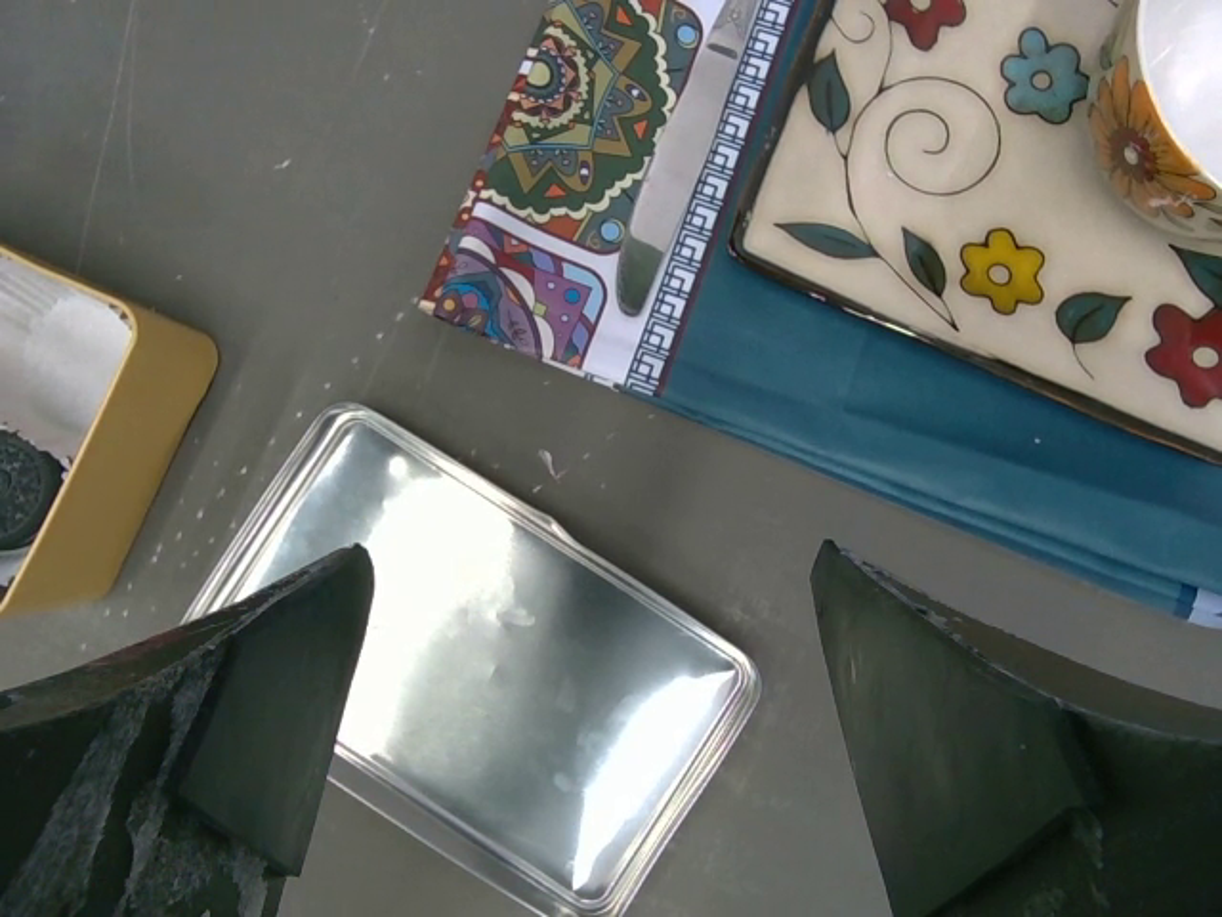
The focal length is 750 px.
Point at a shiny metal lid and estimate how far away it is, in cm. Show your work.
Pixel: (541, 717)
Endpoints: (246, 521), (685, 810)
Apparent size = √((685 - 246)² + (810 - 521)²) = 526 px
Physical size ≈ 20.0 cm
Distance = focal length × physical size / apparent size = 750 × 20.0 / 526 = 28.5 cm
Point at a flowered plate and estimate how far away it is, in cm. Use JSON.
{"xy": [930, 195], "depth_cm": 28.4}
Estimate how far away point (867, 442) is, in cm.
28.6
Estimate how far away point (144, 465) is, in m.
0.27
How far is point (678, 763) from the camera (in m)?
0.28
